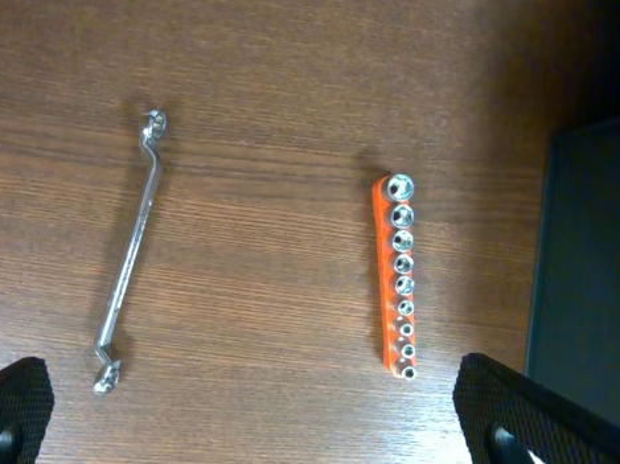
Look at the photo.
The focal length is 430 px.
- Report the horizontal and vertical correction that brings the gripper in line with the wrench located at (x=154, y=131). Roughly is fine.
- Aligning the claw with the wrench located at (x=154, y=131) in the tool frame takes 2 in to the left and 0 in up.
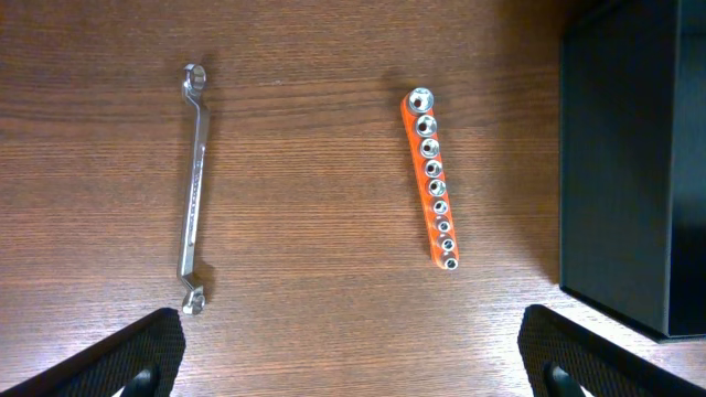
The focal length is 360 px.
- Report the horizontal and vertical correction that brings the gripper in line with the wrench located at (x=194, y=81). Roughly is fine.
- Aligning the claw with the wrench located at (x=194, y=81) in the tool frame takes 4 in to the left and 2 in up.
